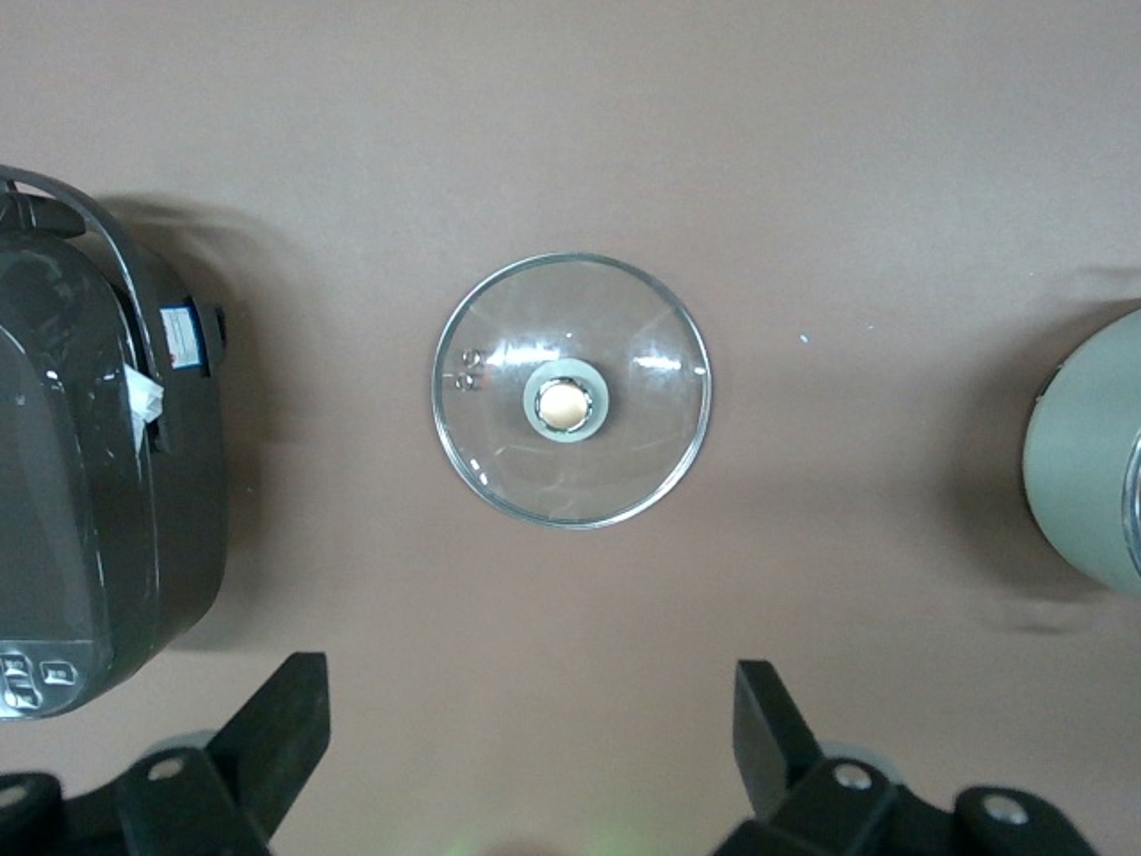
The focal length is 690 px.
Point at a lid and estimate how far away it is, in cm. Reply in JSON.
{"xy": [573, 378], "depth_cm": 54.7}
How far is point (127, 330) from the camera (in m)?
0.454
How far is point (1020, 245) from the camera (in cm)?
56.2
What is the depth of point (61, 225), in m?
0.465
